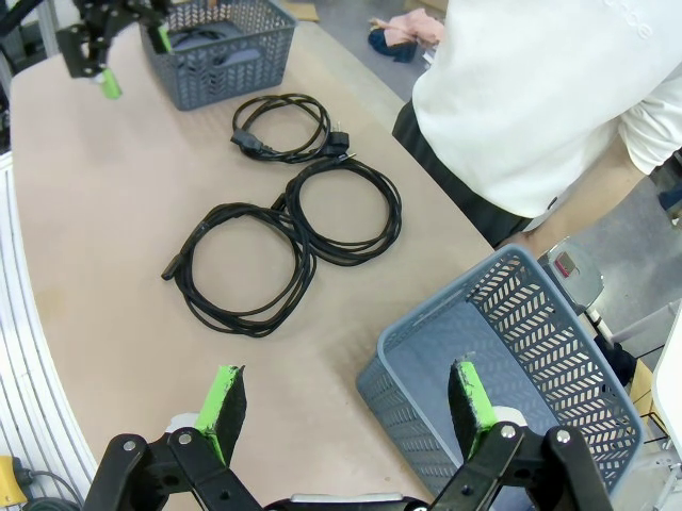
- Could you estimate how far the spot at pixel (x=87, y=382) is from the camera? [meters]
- approx. 0.347 meters
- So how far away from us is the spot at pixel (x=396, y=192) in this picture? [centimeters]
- approx. 54.4 centimeters
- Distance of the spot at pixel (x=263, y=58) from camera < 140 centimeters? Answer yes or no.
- yes
